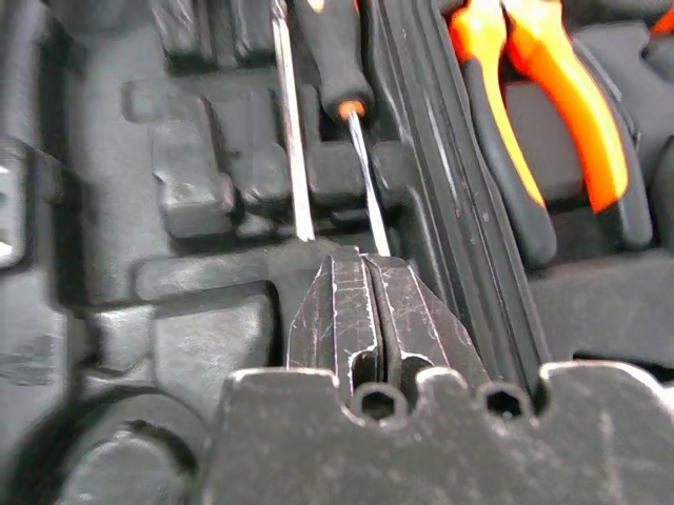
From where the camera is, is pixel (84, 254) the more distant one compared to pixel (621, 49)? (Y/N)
N

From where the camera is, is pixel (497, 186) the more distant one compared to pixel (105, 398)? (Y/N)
Y

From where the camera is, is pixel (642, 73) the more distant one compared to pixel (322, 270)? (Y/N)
Y

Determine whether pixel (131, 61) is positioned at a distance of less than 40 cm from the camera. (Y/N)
Y

